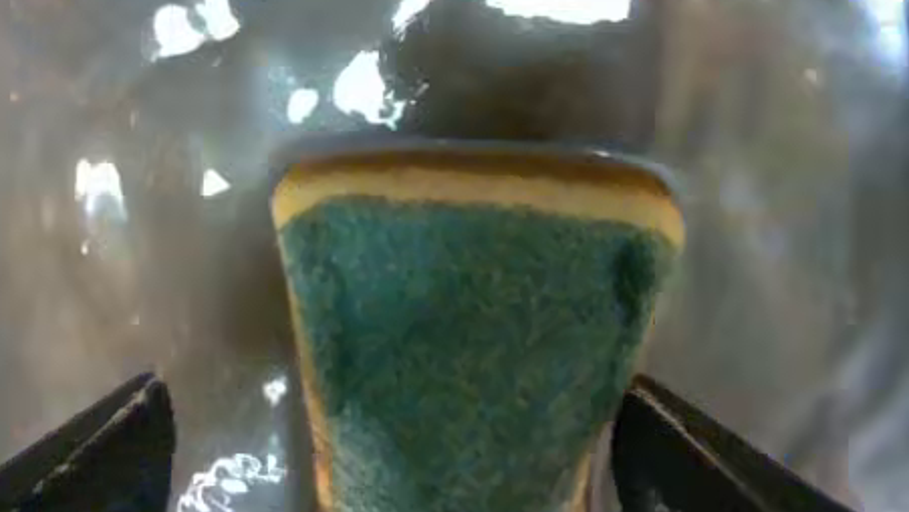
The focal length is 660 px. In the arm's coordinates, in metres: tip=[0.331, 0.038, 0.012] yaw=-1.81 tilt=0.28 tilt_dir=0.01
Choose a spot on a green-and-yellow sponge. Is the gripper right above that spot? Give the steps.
Green-and-yellow sponge: pixel (478, 335)
Going straight down, the gripper lands at: (389, 409)
Gap right in the picture ≈ 0.012 m
Gap up in the picture ≈ 0.014 m
Picture right, in the arm's axes = (cos(yaw), sin(yaw)) = (cos(-1.81), sin(-1.81)) = (-0.237, -0.972)
Picture up, in the arm's axes = (-sin(yaw), cos(yaw)) = (0.972, -0.237)
Move = gap right × picture right + gap up × picture up = 0.012 × (-0.237, -0.972) + 0.014 × (0.972, -0.237) = (0.011, -0.015) m
Target = tip + move = (0.331, 0.038) + (0.011, -0.015) = (0.342, 0.023) m
Length of the move = √(0.011² + (-0.015)²) = 0.019 m
Lined up (within 0.02 m)? 0.019 < 0.02, so yes
